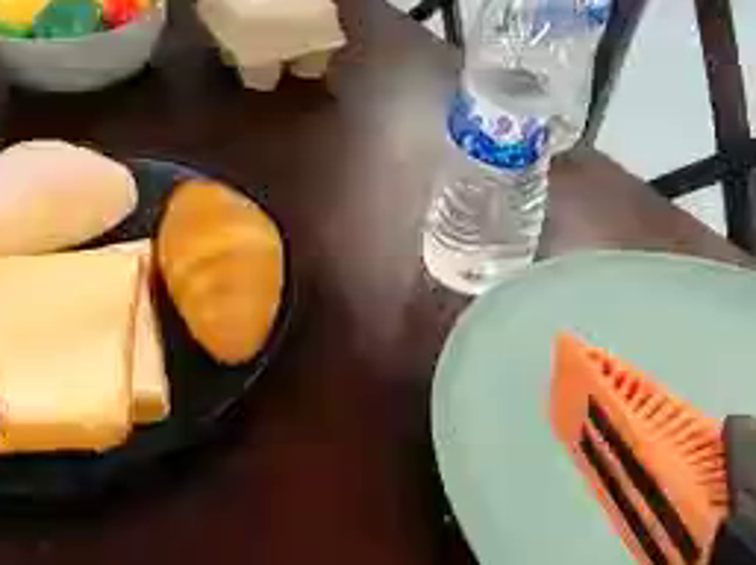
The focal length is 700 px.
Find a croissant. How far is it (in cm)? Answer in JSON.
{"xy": [222, 248], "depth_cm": 36.3}
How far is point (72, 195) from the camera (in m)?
0.405
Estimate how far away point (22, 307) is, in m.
0.338
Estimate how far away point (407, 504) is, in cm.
29.5
